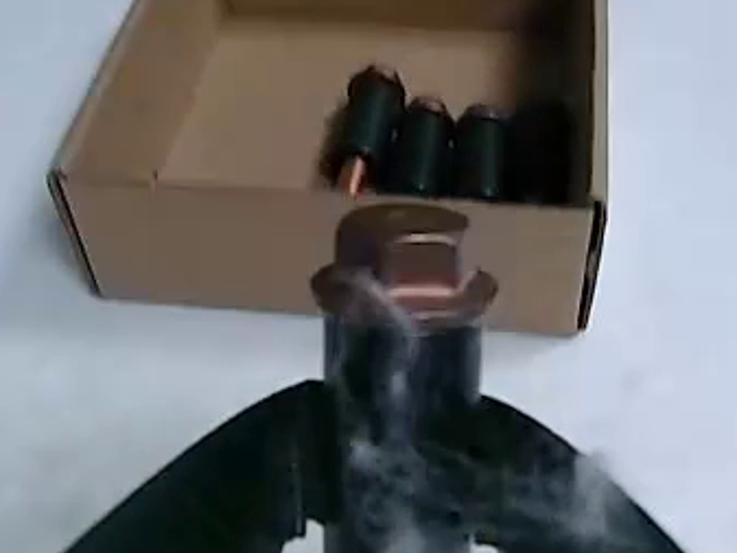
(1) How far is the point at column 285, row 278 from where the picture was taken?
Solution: 288mm from the camera.
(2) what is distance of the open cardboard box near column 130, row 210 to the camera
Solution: Roughly 282mm from the viewpoint.
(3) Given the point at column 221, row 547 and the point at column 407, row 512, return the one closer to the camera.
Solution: That would be the point at column 221, row 547.
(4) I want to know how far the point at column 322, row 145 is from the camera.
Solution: It's about 350mm away.
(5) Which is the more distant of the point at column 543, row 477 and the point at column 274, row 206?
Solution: Probably the point at column 274, row 206.
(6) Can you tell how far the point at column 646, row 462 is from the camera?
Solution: Somewhere near 260mm.
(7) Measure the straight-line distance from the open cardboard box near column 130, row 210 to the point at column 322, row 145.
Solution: Estimated: 89mm.
